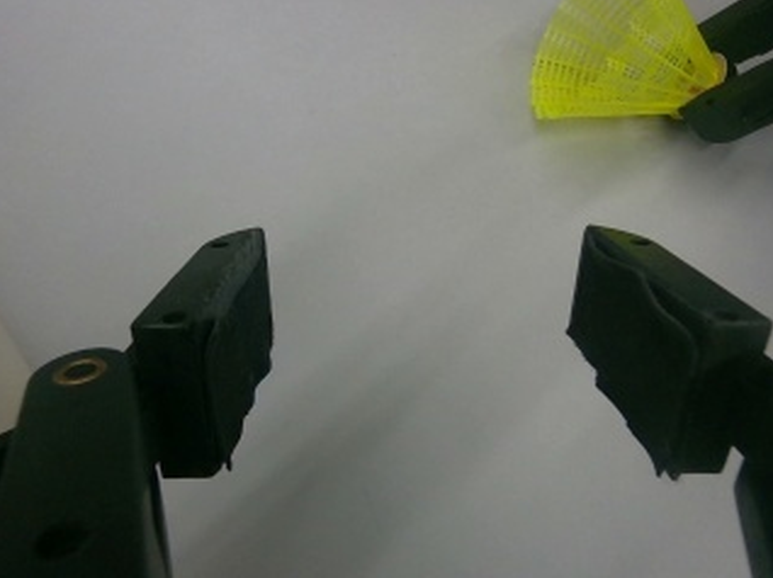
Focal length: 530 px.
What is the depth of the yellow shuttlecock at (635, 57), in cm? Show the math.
Real span ≈ 6.7 cm
Endpoints: (535, 57), (720, 57)
Span in pixels = 720 - 535 = 185 px
Distance from the camera = focal length * real span / span in pixels = 530 * 6.7 / 185 = 19.2 cm
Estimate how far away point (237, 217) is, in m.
0.178
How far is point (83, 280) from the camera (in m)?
0.162
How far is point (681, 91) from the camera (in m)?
0.194
